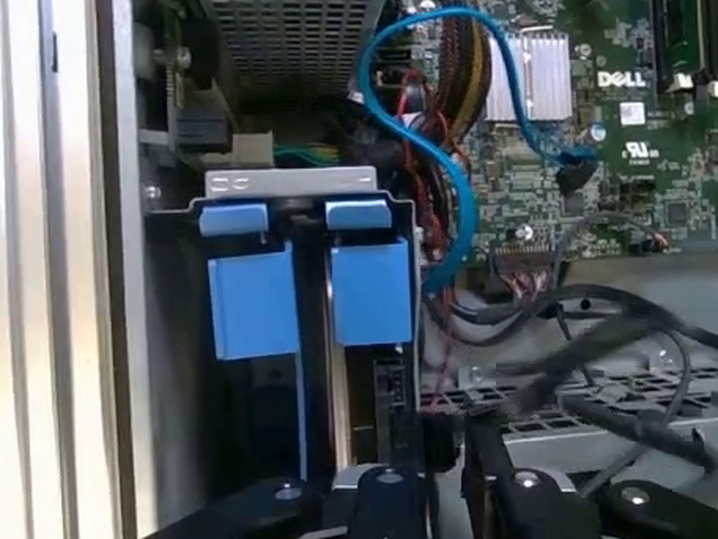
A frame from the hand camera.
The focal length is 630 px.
Guess how far the disk at (370, 289) is from the lens.
Approximately 16 cm.
Is point (3, 84) nearer the camera than point (276, 525), or is it the reverse?
Point (276, 525).
Let me know whether point (488, 437) is farther from the camera than 6.3 cm. Answer yes or no.
Yes.
Which one is more in the foreground, point (309, 24) or point (257, 457)?
Point (309, 24).
How distant is the disk at (370, 289) from point (199, 377)?
Looks like 9 cm.
What's the camera depth reading for point (540, 297)?
Point (540, 297) sits about 30 cm away.
Find the distance between point (199, 377) and the camera.
Depth: 23 cm.
